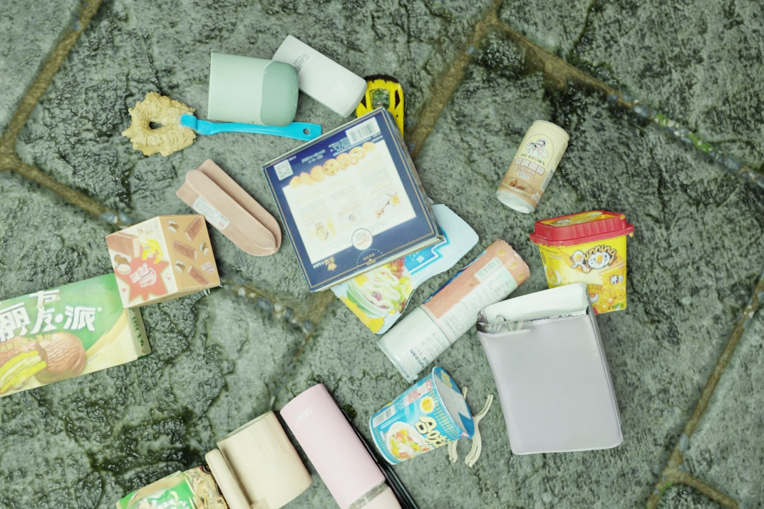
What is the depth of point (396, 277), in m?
0.850
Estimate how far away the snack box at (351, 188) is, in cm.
83.8
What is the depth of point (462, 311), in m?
0.826
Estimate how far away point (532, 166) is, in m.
0.857
